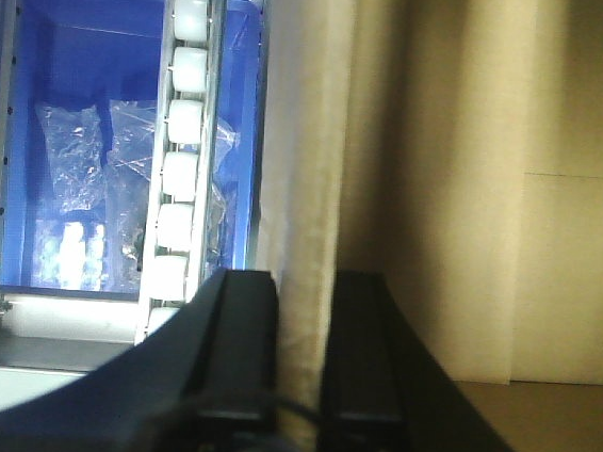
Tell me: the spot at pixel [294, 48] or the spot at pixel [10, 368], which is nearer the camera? The spot at pixel [294, 48].
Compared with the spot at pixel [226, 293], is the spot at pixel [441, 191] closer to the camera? No.
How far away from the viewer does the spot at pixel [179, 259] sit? 355 millimetres.
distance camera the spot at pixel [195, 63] 358 millimetres.
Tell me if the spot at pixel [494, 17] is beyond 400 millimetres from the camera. No.
